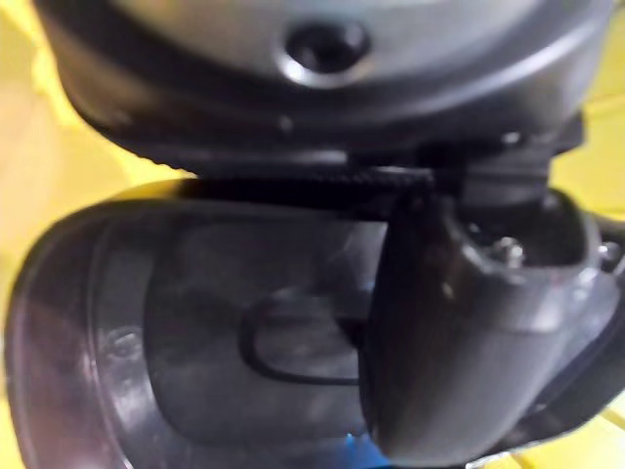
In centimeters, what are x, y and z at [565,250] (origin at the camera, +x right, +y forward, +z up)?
(4.1, 4.9, 0.0)

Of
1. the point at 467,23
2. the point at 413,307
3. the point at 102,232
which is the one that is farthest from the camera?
the point at 102,232

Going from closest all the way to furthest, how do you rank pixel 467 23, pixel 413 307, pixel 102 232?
pixel 467 23, pixel 413 307, pixel 102 232

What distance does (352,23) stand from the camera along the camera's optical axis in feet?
0.131

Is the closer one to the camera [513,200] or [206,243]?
[513,200]

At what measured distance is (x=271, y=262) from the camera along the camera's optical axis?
0.348 ft

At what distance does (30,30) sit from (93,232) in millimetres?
123

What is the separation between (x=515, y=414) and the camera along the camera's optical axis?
61 mm

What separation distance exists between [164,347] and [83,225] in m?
0.060

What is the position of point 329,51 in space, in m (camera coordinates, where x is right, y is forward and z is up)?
(0.001, 0.043, 0.029)

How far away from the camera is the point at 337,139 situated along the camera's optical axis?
0.170ft

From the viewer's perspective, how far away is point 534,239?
0.054m

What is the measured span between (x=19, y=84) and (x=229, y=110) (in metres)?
0.155

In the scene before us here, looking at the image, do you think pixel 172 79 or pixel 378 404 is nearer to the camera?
pixel 172 79

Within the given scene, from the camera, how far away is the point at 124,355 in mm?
117

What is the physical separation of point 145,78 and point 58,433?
4.82 inches

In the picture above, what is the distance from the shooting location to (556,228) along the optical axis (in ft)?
0.173

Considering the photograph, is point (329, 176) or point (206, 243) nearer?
point (329, 176)

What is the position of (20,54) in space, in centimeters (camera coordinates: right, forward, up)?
(-13.6, 12.5, 8.8)

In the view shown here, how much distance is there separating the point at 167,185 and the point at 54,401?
8.5cm

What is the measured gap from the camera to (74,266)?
91mm

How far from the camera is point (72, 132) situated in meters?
0.170
